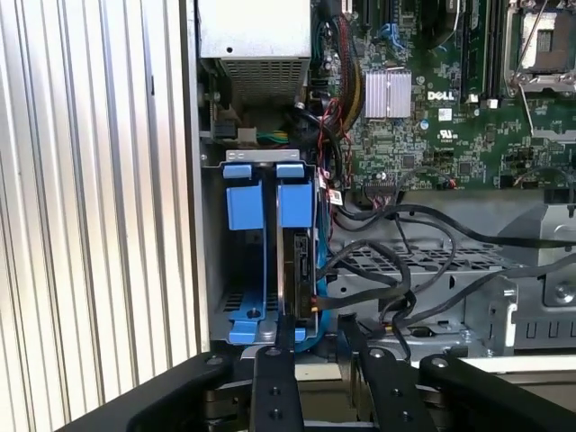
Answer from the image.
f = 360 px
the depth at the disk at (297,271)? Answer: 0.228 m
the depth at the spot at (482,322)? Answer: 0.264 m
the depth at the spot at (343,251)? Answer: 0.238 m
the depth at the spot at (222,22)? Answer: 0.195 m
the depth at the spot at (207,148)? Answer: 0.216 m
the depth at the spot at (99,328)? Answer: 0.378 m
